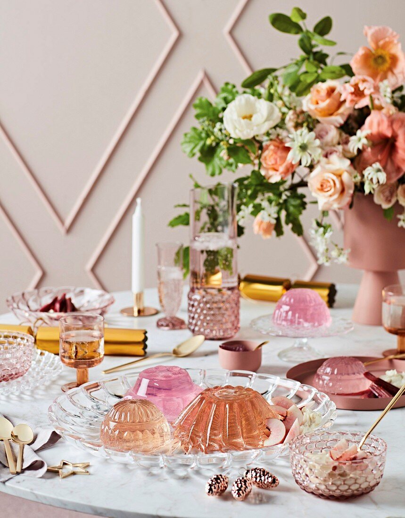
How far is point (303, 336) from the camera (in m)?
2.09
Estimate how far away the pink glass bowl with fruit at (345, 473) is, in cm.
157.9
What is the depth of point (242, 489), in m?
1.59
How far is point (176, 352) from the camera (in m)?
2.09
